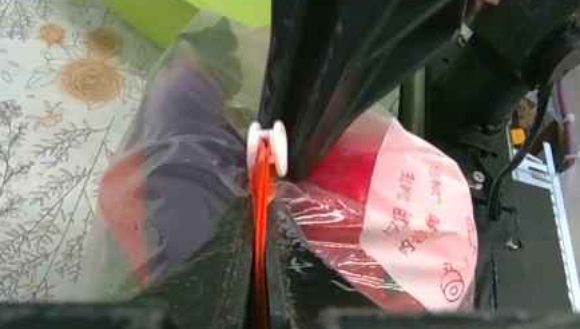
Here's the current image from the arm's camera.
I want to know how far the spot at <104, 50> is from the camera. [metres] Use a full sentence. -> The spot at <104, 50> sits 0.432 m from the camera.
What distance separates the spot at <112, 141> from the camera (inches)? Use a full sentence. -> The spot at <112, 141> is at a depth of 15.2 in.
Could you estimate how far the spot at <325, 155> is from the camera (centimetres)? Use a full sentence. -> In this image, the depth of the spot at <325, 155> is roughly 18.8 cm.
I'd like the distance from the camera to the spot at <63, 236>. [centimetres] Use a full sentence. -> Relative to the camera, the spot at <63, 236> sits at a depth of 33.5 cm.
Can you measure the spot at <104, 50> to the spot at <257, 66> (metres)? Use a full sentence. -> The distance separating the spot at <104, 50> and the spot at <257, 66> is roughly 0.275 m.
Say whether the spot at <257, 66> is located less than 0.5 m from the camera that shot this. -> yes
